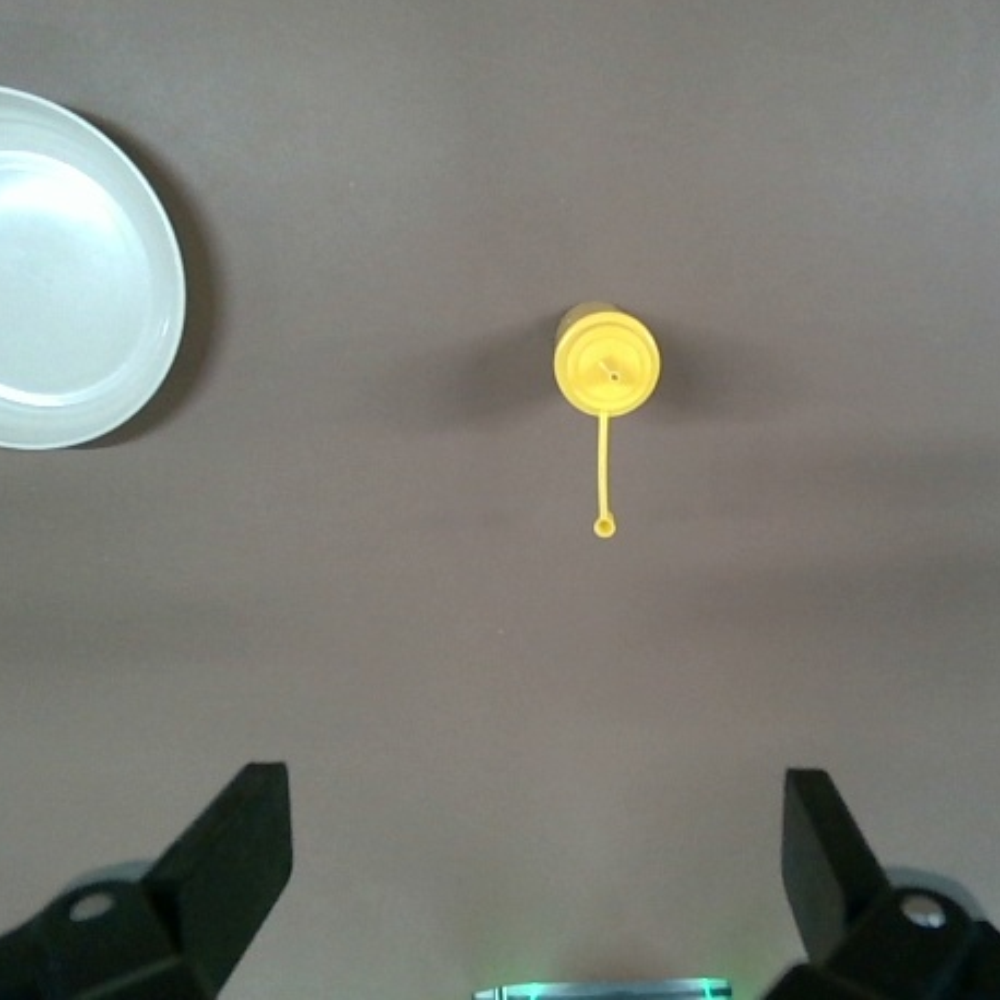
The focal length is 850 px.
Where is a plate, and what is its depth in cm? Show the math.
Position in the image: (38, 258)
Edge pixels: (40, 99), (40, 448)
Apparent span = 448 - 99 = 349 px
True span ~ 19.6 cm
Depth = focal length * true span / apparent span = 850 * 19.6 / 349 = 47.7 cm
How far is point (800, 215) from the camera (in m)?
0.503
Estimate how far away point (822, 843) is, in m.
0.121
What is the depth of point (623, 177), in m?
0.495
